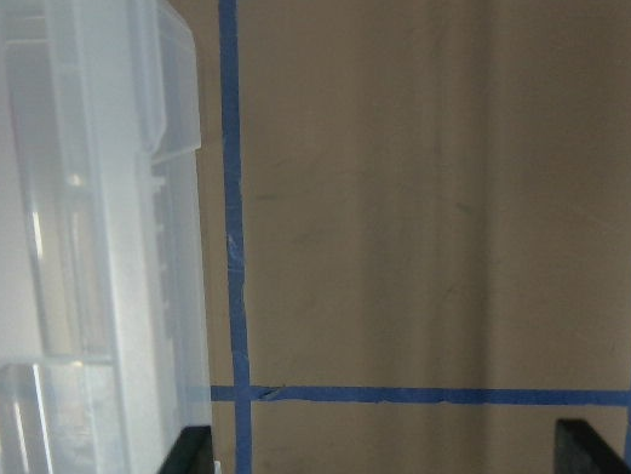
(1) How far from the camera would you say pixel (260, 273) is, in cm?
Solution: 33.4
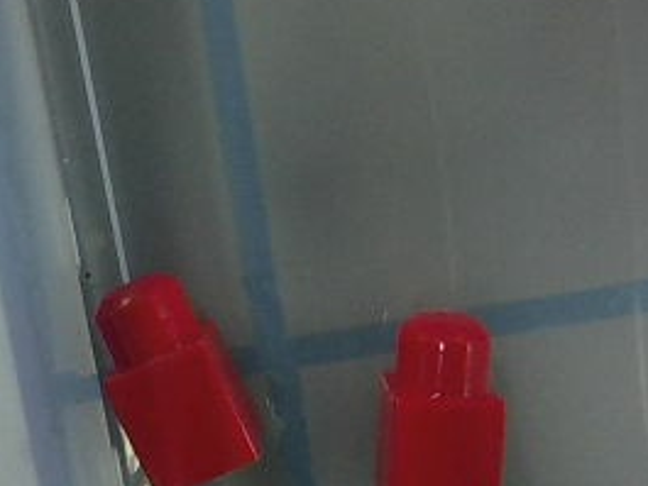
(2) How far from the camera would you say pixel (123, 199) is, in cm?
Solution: 33.3
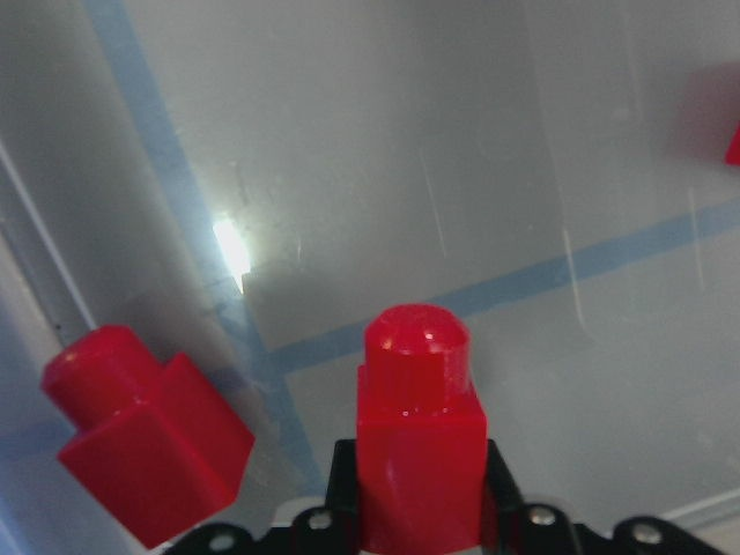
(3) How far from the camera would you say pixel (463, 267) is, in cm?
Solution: 17.0
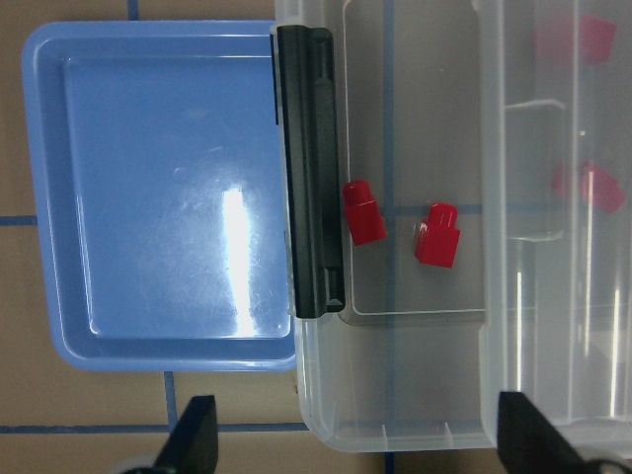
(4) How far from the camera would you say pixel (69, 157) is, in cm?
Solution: 44.6
